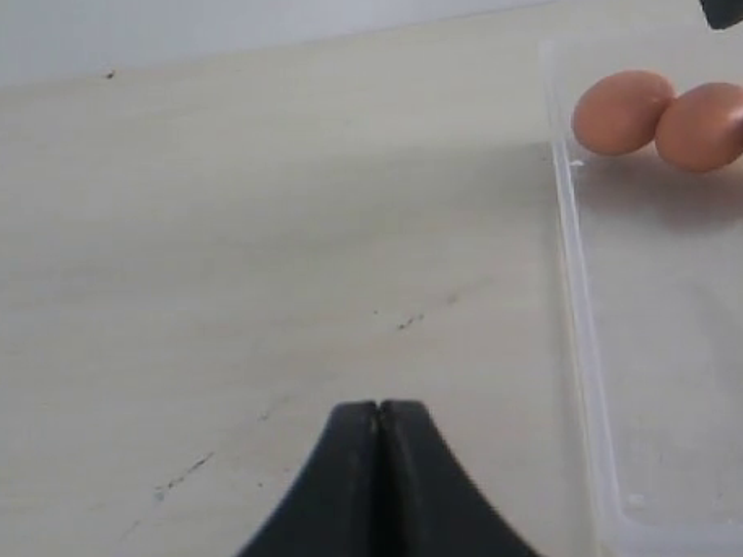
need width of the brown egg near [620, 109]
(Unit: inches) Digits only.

1.6

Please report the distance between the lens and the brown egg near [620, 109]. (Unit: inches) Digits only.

16.3

